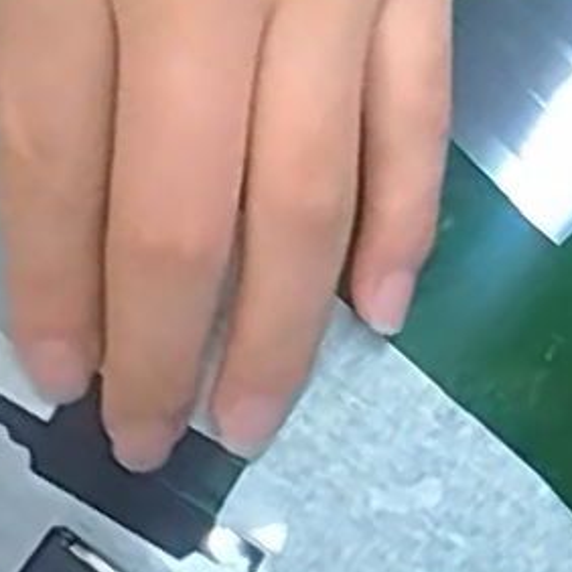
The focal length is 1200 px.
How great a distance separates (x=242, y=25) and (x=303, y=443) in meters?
0.07

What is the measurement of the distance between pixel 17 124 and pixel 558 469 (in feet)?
0.33

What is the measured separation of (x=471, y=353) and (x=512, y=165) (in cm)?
3.3

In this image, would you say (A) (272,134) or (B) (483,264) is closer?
(A) (272,134)

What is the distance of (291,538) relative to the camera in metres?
0.20

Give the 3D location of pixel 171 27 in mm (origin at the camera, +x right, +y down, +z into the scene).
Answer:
(-16, -36, 166)

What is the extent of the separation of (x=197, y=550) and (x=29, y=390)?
39mm

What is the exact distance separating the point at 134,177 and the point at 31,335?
0.134ft

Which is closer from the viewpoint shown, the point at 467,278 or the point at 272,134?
the point at 272,134

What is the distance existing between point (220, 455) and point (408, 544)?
34mm

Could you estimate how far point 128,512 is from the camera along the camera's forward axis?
0.20 metres

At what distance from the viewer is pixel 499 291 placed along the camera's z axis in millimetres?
202

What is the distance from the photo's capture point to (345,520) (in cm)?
20.1

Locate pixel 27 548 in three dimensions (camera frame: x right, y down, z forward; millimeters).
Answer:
(-42, 42, 206)

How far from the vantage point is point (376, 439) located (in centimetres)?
20.2

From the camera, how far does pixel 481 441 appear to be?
0.655 feet

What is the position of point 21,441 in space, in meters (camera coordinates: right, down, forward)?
(-0.043, 0.025, 0.208)

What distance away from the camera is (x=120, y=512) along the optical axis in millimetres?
205

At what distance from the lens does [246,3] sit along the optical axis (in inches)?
6.63

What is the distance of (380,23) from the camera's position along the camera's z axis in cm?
17.9
